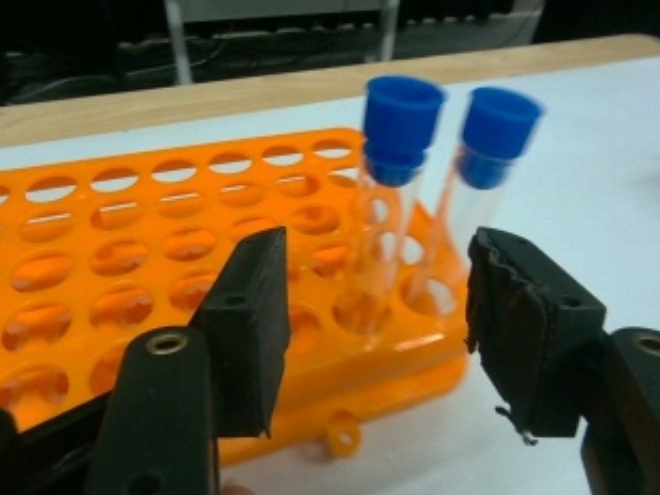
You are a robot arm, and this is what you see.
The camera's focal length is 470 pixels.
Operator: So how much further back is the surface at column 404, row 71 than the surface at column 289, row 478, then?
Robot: 0.285 meters
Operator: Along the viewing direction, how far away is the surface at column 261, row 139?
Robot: 0.208 meters
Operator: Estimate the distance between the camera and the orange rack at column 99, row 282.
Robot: 0.145 meters
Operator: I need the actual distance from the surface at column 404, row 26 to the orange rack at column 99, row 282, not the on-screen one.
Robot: 2.407 meters
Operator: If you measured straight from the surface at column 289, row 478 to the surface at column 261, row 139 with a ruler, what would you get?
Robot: 0.138 meters
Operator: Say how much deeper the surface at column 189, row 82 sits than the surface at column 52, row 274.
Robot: 1.425 meters
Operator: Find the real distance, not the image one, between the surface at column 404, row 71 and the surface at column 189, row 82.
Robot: 1.322 meters
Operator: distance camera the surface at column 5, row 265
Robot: 0.148 meters
